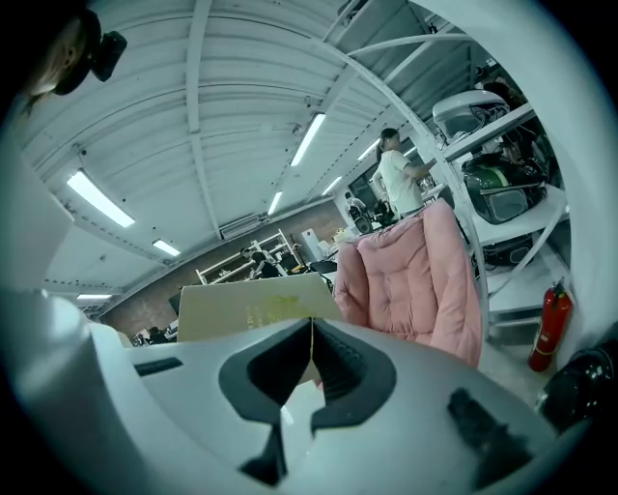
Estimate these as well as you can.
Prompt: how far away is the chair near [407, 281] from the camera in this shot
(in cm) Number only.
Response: 58.0

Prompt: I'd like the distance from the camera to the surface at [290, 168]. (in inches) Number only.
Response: 125.8

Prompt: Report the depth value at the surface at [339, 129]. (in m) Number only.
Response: 2.730

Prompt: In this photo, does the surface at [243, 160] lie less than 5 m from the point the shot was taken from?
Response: Yes

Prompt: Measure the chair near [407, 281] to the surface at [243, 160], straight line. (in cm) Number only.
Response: 294.5

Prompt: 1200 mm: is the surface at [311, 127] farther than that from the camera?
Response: Yes

